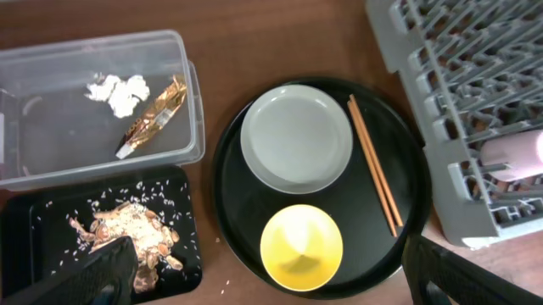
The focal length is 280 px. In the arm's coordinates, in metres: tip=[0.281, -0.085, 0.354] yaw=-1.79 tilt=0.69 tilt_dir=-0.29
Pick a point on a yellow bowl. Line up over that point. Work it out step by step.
Yellow bowl: at (300, 241)
Spot straight below the gripper: (259, 225)
Error right in the image ≈ 0.067 m
Error up in the image ≈ -0.023 m
Image right, in the arm's axes = (cos(yaw), sin(yaw)) = (cos(-1.79), sin(-1.79)) = (-0.217, -0.976)
Image up, in the arm's axes = (-sin(yaw), cos(yaw)) = (0.976, -0.217)
Move = error right · image right + error up · image up = 0.067 · (-0.217, -0.976) + (-0.023) · (0.976, -0.217) = (-0.037, -0.060) m
Target = tip + move = (0.281, -0.085) + (-0.037, -0.060) = (0.244, -0.145) m
Distance to move = √((-0.037)² + (-0.060)²) = 0.070 m
Lined up before moving (within 0.02 m)? 0.070 ≥ 0.02, so no
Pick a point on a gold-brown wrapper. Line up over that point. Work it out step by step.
Gold-brown wrapper: at (163, 108)
Spot straight below the gripper: (259, 225)
Error right in the image ≈ -0.160 m
Error up in the image ≈ 0.186 m
Image right, in the arm's axes = (cos(yaw), sin(yaw)) = (cos(-1.79), sin(-1.79)) = (-0.217, -0.976)
Image up, in the arm's axes = (-sin(yaw), cos(yaw)) = (0.976, -0.217)
Move = error right · image right + error up · image up = -0.160 · (-0.217, -0.976) + 0.186 · (0.976, -0.217) = (0.216, 0.116) m
Target = tip + move = (0.281, -0.085) + (0.216, 0.116) = (0.497, 0.031) m
Distance to move = √(0.216² + 0.116²) = 0.245 m
Lined up before moving (within 0.02 m)? 0.245 ≥ 0.02, so no
